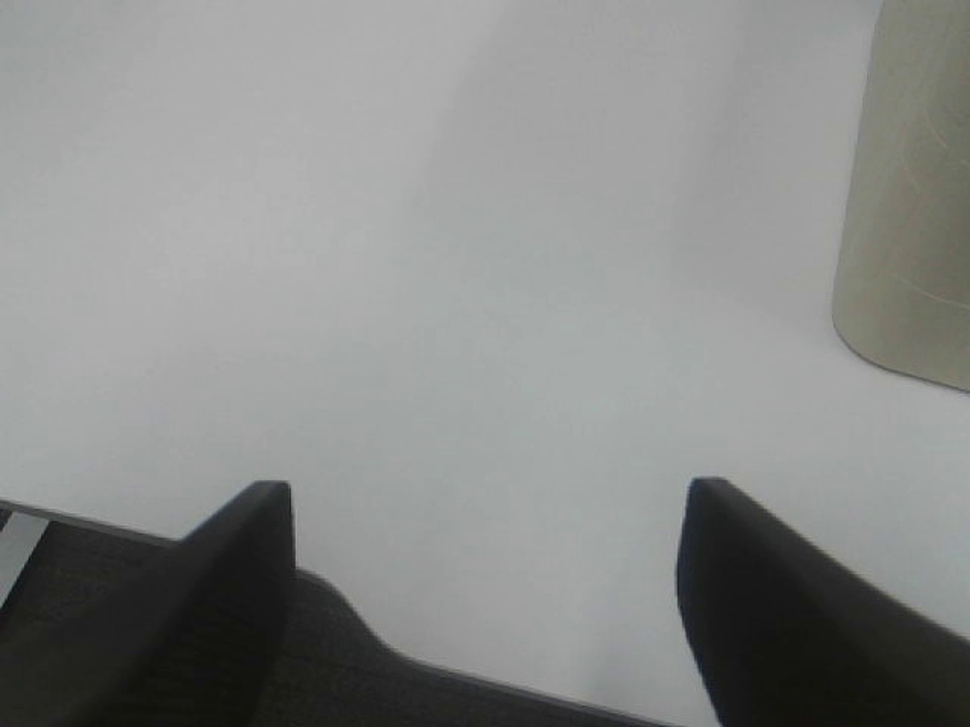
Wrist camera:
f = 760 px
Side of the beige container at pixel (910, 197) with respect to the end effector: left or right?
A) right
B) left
A
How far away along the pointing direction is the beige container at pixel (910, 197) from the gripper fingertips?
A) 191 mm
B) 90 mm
A
